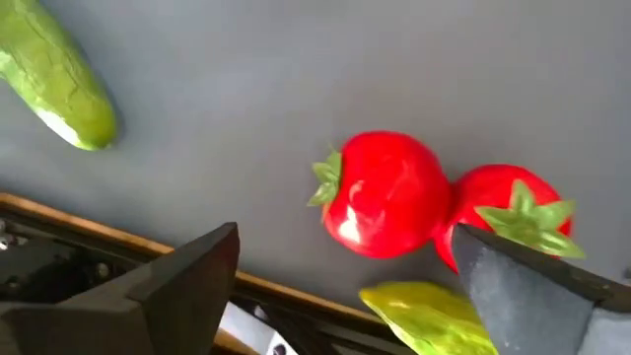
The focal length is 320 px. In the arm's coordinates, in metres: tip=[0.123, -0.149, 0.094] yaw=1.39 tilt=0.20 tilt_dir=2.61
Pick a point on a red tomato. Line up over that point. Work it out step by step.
Red tomato: at (483, 187)
Spot straight below the gripper: (332, 204)
Gap right in the picture ~ 0.077 m
Gap up in the picture ~ 0.007 m
Picture right, in the arm's axes = (cos(yaw), sin(yaw)) = (cos(1.39), sin(1.39)) = (0.180, 0.984)
Picture up, in the arm's axes = (-sin(yaw), cos(yaw)) = (-0.984, 0.180)
Move = gap right * picture right + gap up * picture up = 0.077 * (0.180, 0.984) + 0.007 * (-0.984, 0.180) = (0.007, 0.077) m
Goal = tip + move = (0.123, -0.149) + (0.007, 0.077) = (0.130, -0.072) m
Distance to move = sqrt(0.007**2 + 0.077**2) = 0.077 m
Already lined up (within 0.02 m)? 0.077 >= 0.02, so no
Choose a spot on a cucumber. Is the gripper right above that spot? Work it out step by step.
Cucumber: at (44, 69)
Spot straight below the gripper: (332, 204)
Gap right in the picture ~ -0.149 m
Gap up in the picture ~ 0.068 m
Picture right, in the arm's axes = (cos(yaw), sin(yaw)) = (cos(1.39), sin(1.39)) = (0.180, 0.984)
Picture up, in the arm's axes = (-sin(yaw), cos(yaw)) = (-0.984, 0.180)
Move = gap right * picture right + gap up * picture up = -0.149 * (0.180, 0.984) + 0.068 * (-0.984, 0.180) = (-0.094, -0.134) m
Goal = tip + move = (0.123, -0.149) + (-0.094, -0.134) = (0.029, -0.283) m
Distance to move = sqrt((-0.094)**2 + (-0.134)**2) = 0.164 m
Lined up (within 0.02 m)? 0.164 >= 0.02, so no
